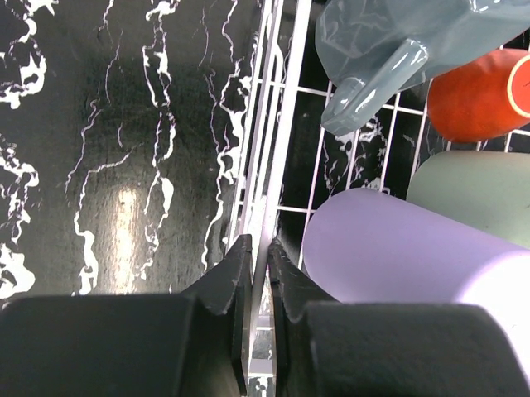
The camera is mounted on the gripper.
Is the orange mug at column 479, row 101 on the gripper's right or left side?
Answer:
Right
How far is the fingertip position from the light blue cup at column 382, row 47?
Answer:
4.7 inches
how far ahead of the gripper tips is the orange mug at column 479, row 101 along its axis
Answer:
3.9 inches
